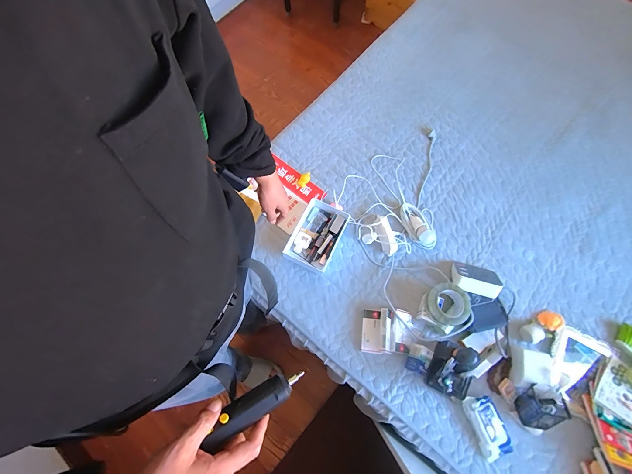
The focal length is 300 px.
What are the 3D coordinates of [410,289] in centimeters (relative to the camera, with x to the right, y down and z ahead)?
(30.8, 17.0, 96.2)

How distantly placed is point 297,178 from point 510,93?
931 millimetres

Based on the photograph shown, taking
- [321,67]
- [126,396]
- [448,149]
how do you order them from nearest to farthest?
[126,396] → [448,149] → [321,67]

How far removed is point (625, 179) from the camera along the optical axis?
1.086m

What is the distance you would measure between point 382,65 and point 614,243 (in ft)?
3.528

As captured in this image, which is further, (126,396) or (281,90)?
(281,90)

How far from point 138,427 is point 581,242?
1814 millimetres

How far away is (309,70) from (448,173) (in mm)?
1126

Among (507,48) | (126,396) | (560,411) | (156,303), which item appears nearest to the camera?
(156,303)

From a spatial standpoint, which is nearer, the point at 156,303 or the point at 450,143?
the point at 156,303

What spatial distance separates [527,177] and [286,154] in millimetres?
896

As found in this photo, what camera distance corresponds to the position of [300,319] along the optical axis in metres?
0.908

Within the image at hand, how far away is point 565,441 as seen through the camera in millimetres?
809

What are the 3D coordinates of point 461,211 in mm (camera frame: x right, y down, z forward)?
(517, -92, 1051)

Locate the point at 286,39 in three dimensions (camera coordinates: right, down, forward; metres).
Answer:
(-0.185, -1.225, 1.841)

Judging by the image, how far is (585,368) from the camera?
2.862 ft

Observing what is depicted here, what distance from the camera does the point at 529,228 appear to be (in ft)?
3.381

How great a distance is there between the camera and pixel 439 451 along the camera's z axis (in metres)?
0.787

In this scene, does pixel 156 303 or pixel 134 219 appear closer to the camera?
pixel 134 219

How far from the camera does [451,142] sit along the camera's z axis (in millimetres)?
1144

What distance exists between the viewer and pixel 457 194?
3.529 feet

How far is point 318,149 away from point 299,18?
1.236 metres

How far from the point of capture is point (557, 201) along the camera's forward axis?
1062mm
